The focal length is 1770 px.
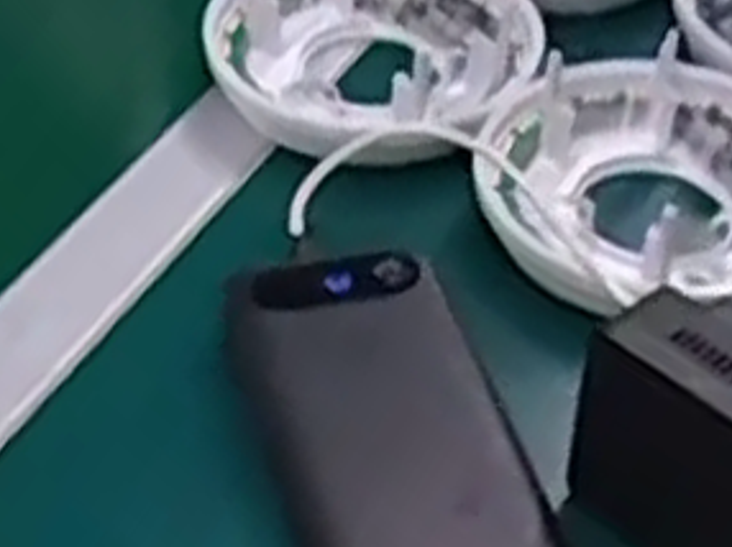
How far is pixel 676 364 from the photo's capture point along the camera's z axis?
49.0 cm

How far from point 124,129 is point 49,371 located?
873mm

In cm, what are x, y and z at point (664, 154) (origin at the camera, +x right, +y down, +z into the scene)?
(11.2, -4.5, 67.1)

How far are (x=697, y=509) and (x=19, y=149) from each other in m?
1.024

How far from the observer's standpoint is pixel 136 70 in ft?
4.591

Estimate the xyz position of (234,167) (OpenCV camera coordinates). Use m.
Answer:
(-0.050, -0.040, 0.675)

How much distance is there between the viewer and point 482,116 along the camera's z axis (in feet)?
2.222

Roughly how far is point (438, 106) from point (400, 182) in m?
0.051

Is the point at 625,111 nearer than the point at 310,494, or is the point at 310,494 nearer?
the point at 310,494

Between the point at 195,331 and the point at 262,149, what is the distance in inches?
4.88

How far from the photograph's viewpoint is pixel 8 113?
1.437m

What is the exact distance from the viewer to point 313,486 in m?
0.518

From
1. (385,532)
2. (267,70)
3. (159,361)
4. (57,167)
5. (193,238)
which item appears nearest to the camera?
(385,532)

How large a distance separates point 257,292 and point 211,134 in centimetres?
12.6

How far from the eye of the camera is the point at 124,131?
4.711 ft

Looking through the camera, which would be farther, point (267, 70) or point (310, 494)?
point (267, 70)

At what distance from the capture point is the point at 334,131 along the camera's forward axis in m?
0.664

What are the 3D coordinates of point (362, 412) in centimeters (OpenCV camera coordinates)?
(-0.1, 4.1, 52.8)

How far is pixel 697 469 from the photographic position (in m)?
0.502

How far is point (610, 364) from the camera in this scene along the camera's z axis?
50.6 cm

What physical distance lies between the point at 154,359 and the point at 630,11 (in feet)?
0.846

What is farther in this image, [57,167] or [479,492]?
[57,167]

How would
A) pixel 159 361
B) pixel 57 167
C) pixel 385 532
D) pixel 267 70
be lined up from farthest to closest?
pixel 57 167, pixel 267 70, pixel 159 361, pixel 385 532
